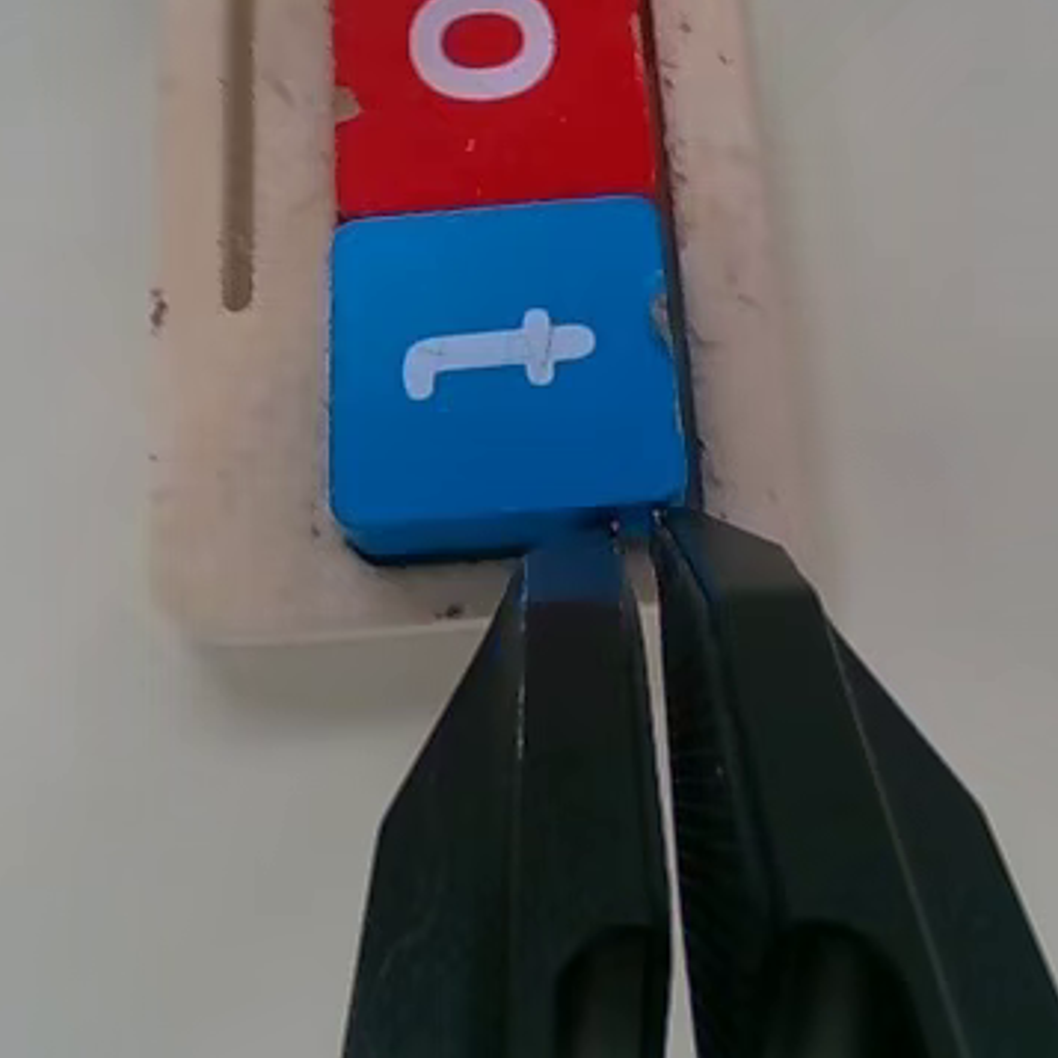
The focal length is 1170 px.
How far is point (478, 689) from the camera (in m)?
0.075
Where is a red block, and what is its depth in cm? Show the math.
Position in the image: (487, 51)
Edge pixels: (337, 82), (641, 59)
Apparent size = sqrt((641 - 337)^2 + (82 - 59)^2) = 305 px
Physical size ≈ 3.0 cm
Depth = focal length * physical size / apparent size = 1170 * 3.0 / 305 = 11.5 cm
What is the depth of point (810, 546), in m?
0.117
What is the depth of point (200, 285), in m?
0.115
